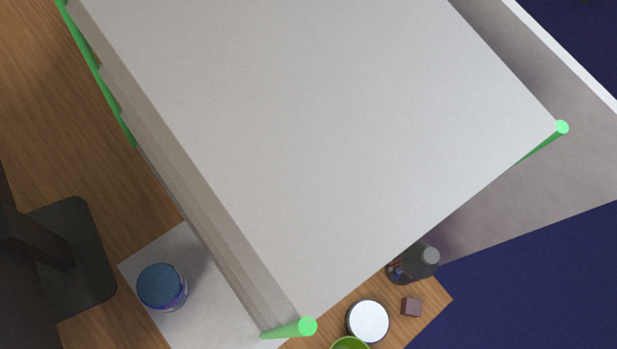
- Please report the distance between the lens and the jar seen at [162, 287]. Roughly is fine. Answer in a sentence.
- Relative to the camera, the jar seen at [162, 287] sits at a depth of 770 millimetres.
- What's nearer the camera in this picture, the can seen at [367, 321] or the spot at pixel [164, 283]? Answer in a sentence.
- Depth-wise, of the can seen at [367, 321] and the spot at pixel [164, 283], the nearer is the spot at pixel [164, 283].
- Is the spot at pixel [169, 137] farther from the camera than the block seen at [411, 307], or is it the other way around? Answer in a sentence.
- Of the spot at pixel [169, 137] and the block seen at [411, 307], the one with the larger depth is the block seen at [411, 307].
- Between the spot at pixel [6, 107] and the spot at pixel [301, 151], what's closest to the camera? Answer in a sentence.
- Out of the spot at pixel [6, 107] and the spot at pixel [301, 151], closest to the camera is the spot at pixel [301, 151].
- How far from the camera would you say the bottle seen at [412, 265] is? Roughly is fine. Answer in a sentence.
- In this image, the depth of the bottle seen at [412, 265] is roughly 849 millimetres.
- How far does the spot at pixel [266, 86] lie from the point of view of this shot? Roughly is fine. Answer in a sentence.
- The z-distance from the camera to the spot at pixel [266, 86] is 406 millimetres.
